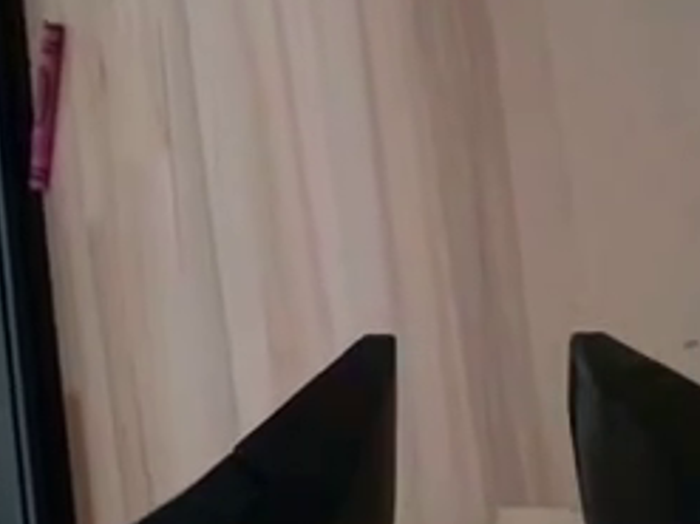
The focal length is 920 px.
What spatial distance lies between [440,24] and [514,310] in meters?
0.091

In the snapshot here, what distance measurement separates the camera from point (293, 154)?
0.329 meters

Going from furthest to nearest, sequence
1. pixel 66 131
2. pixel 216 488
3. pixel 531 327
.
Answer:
pixel 66 131 > pixel 531 327 > pixel 216 488

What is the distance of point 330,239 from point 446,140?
0.197 ft

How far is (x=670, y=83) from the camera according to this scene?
0.749ft

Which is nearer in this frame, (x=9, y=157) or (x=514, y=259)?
(x=514, y=259)

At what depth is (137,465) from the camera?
1.340 feet

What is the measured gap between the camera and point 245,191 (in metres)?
0.350

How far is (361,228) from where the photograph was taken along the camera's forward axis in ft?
1.010

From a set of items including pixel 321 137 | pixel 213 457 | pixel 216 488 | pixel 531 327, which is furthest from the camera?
pixel 213 457

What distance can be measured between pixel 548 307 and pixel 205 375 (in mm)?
163

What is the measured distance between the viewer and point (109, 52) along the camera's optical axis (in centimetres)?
41.2

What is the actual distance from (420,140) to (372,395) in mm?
208

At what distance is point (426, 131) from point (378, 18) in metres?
0.043

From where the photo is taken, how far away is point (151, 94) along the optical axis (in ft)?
1.280

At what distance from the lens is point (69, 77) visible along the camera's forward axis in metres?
0.437

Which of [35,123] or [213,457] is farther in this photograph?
[35,123]

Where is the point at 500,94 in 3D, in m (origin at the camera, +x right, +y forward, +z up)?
(0.044, 0.265, 0.049)

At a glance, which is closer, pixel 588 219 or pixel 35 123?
pixel 588 219

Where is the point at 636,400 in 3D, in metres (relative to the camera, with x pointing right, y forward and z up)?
(0.027, 0.084, -0.013)

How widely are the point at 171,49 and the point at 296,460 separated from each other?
330 millimetres

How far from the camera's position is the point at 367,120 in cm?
30.4

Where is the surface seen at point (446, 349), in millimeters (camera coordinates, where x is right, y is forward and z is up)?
(30, 284, -27)
